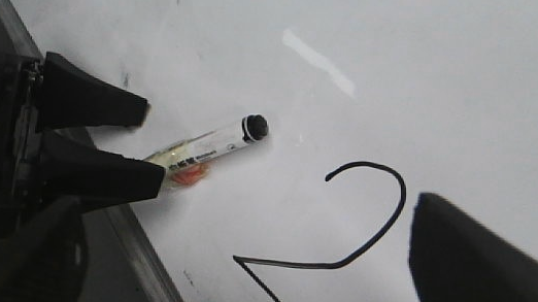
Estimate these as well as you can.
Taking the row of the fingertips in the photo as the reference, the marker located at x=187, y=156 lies above it.
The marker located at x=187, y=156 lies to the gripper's left.
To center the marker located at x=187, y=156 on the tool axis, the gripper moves 1.5in to the left and 2.8in down.
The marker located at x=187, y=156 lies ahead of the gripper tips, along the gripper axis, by 6.8in.
